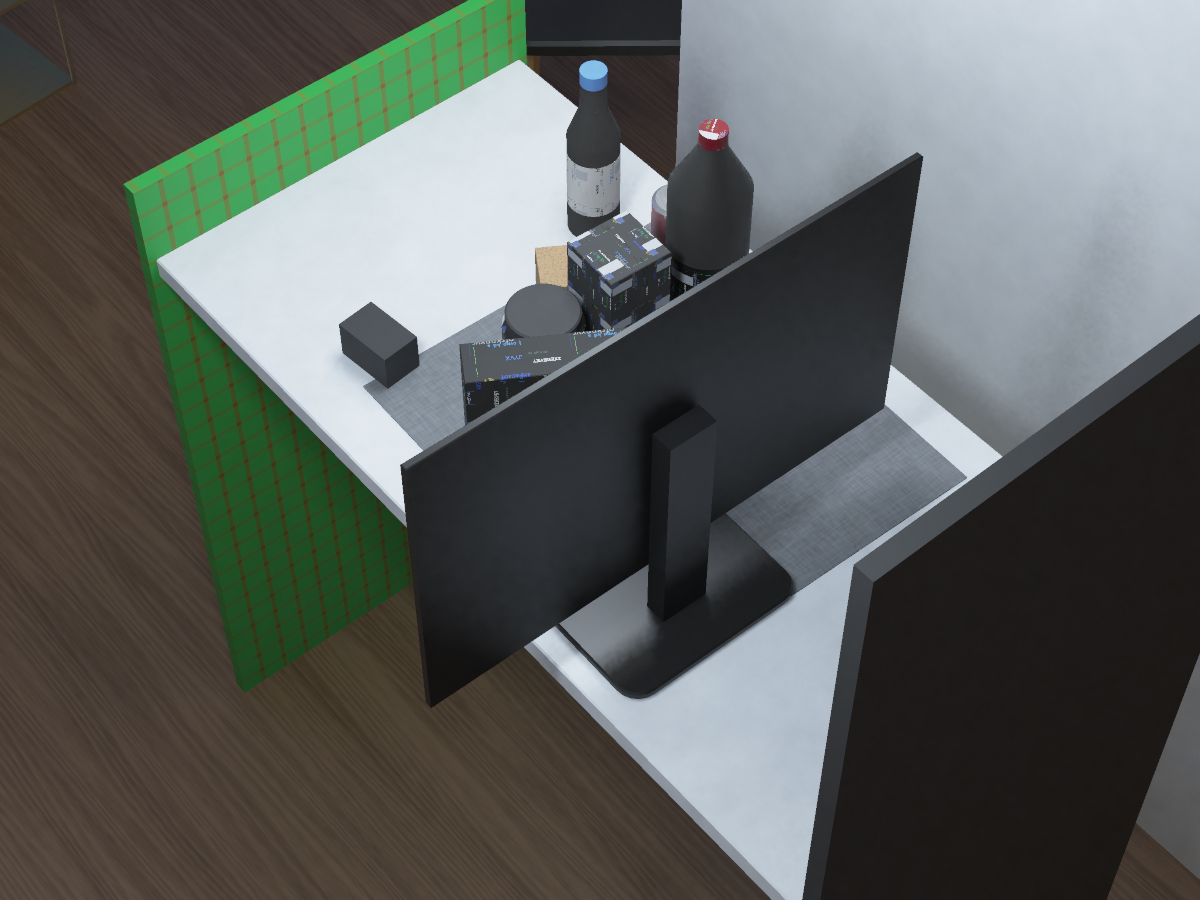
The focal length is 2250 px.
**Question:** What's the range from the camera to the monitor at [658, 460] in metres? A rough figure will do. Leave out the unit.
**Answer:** 2.0

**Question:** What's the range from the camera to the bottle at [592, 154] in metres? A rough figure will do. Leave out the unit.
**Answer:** 2.4

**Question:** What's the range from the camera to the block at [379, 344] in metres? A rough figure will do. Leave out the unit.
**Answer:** 2.4

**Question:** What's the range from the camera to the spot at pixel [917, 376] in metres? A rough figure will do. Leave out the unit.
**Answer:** 3.0

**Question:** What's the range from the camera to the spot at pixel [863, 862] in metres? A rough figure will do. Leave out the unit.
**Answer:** 2.0

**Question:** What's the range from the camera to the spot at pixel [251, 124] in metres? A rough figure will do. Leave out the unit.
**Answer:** 2.5

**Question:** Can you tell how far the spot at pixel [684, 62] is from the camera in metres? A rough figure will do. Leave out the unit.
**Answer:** 3.0

